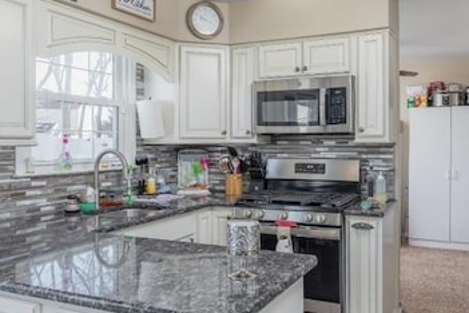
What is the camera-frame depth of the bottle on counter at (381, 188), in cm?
349.6
